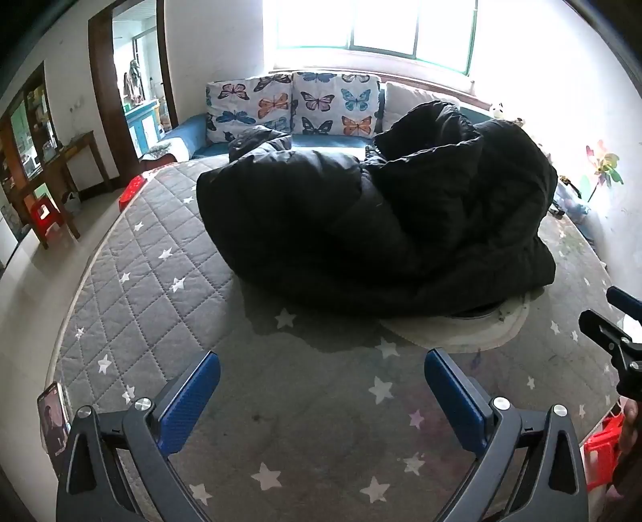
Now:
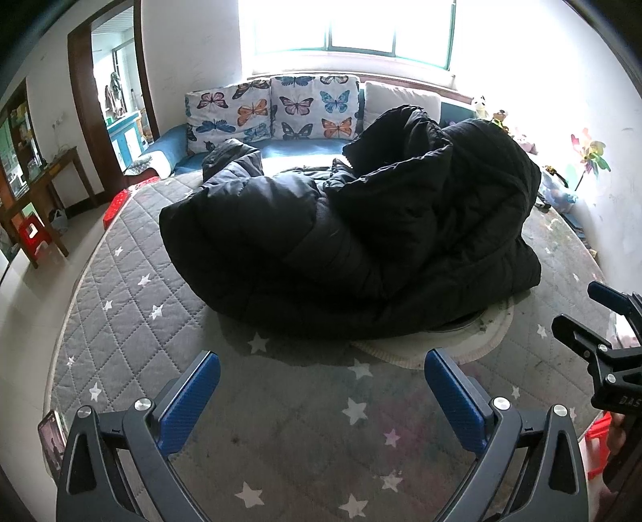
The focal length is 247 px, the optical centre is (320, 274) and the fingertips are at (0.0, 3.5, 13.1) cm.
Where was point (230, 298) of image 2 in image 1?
[264, 267]
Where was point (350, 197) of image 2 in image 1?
[392, 175]
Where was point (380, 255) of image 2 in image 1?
[417, 234]
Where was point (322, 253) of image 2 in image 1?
[367, 223]
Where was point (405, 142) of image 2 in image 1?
[436, 134]
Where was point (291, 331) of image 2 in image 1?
[323, 305]
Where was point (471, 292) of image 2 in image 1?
[497, 280]
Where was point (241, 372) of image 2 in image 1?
[267, 348]
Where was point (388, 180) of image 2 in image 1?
[427, 161]
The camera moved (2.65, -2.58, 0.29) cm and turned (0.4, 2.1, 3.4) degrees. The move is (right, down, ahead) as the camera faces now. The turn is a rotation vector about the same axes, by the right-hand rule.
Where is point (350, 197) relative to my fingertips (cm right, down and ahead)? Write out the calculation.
Match in image 1: (392, 175)
Lens distortion: too large to triangulate
Depth ≈ 19.5 cm
Right of the camera ≈ 2.5 cm
Down from the camera ≈ -6.4 cm
From the fingertips = (right, down, depth) - fingertips = (2.5, -6.4, 19.5) - (0.0, 3.5, 13.1) = (2.5, -9.9, 6.4) cm
Between the fingers? no
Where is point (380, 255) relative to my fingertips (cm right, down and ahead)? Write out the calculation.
Match in image 1: (417, 234)
Lens distortion: too large to triangulate
Depth ≈ 22.5 cm
Right of the camera = (x - centre x) × depth / focal length = (380 - 320) × 22.5 / 247 = 5.5 cm
Down from the camera = (y - centre y) × depth / focal length = (255 - 274) × 22.5 / 247 = -1.7 cm
From the fingertips = (right, down, depth) - fingertips = (5.5, -1.7, 22.5) - (0.0, 3.5, 13.1) = (5.5, -5.2, 9.4) cm
Between the fingers? no
